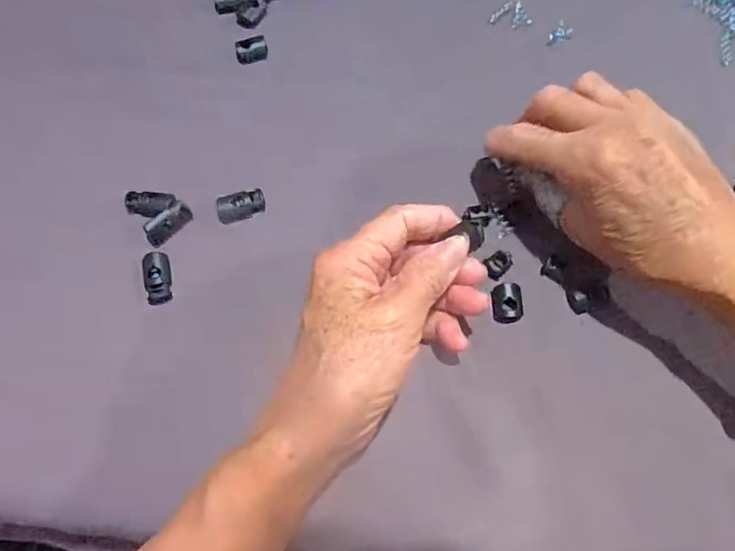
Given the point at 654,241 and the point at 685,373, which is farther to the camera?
the point at 685,373

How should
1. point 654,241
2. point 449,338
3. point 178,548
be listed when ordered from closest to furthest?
1. point 178,548
2. point 654,241
3. point 449,338

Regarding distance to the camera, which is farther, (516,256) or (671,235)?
(516,256)

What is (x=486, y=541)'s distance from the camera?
0.272 metres

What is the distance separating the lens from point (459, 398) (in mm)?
296

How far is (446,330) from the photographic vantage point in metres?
0.289

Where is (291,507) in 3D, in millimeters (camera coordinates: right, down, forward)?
(-32, 99, 240)

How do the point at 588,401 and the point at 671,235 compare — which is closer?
the point at 671,235

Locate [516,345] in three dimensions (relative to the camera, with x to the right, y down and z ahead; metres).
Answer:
(0.082, 0.039, 0.309)

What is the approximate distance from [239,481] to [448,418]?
0.373 feet

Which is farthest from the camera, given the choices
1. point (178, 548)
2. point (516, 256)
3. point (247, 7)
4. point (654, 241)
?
point (247, 7)

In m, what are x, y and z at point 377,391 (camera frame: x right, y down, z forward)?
(0.004, 0.048, 0.231)

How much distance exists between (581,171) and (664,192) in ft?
0.121

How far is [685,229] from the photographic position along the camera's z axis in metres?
0.251

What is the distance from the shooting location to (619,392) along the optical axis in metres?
0.303

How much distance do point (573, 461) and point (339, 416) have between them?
142 mm

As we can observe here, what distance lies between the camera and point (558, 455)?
0.294 meters

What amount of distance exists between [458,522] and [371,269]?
5.20 inches

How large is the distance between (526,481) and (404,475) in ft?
0.206

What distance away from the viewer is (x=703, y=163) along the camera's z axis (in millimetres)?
268

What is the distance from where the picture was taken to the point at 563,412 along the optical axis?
30.0cm

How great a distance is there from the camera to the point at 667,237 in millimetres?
254

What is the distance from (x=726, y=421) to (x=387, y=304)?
0.643 ft
